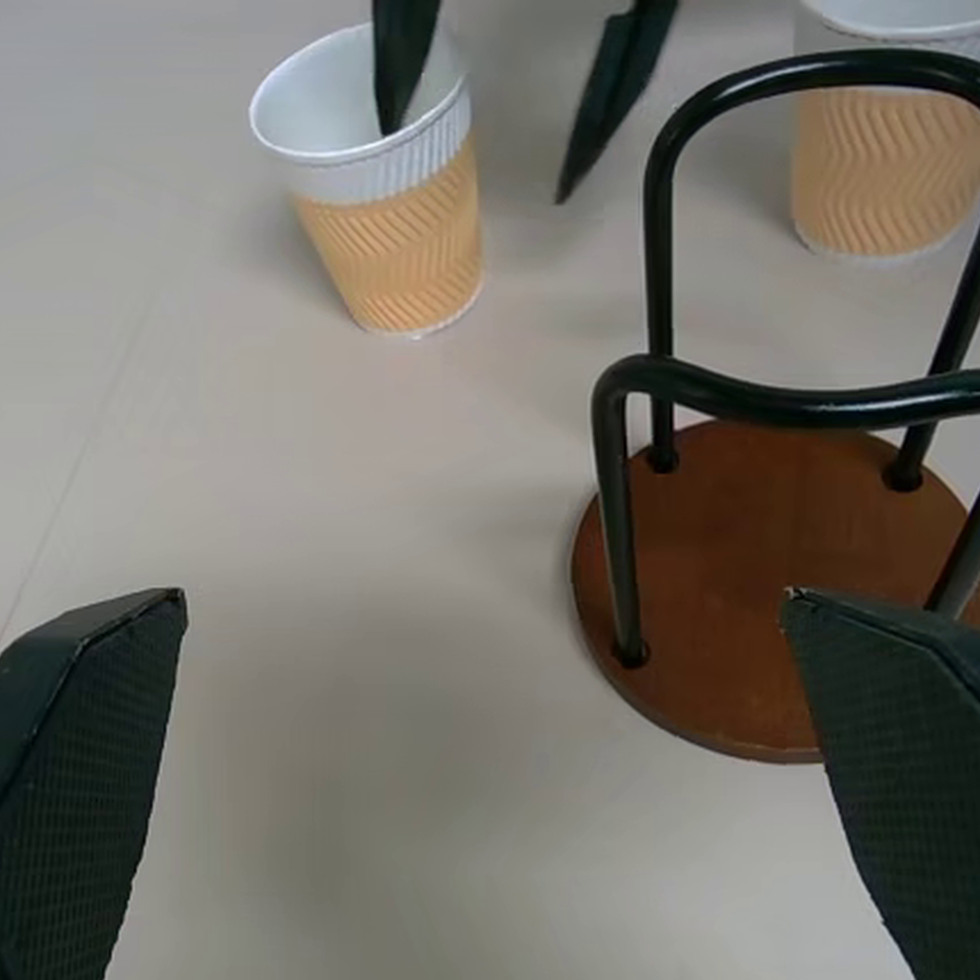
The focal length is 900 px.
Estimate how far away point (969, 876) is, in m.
0.070
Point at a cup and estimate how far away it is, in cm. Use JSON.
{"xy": [388, 210], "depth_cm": 28.4}
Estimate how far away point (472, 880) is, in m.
0.224
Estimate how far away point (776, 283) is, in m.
0.301
